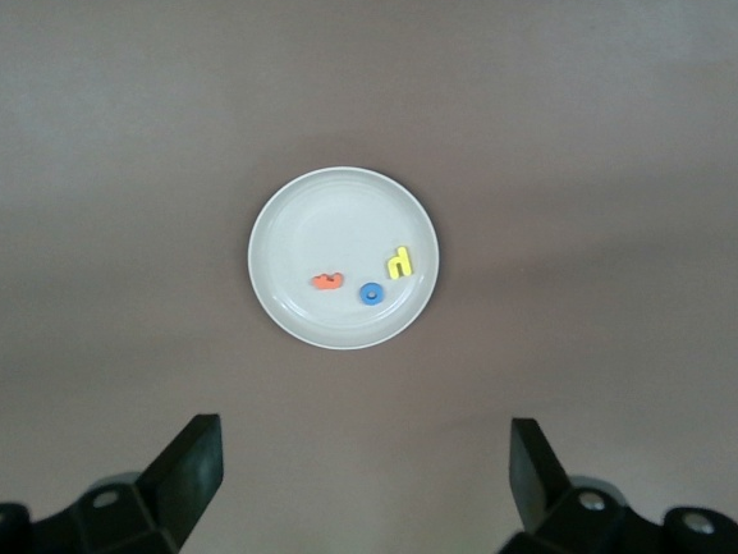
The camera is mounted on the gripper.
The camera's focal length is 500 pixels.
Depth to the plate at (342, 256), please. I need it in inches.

21.2

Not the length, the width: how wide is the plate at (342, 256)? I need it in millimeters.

198

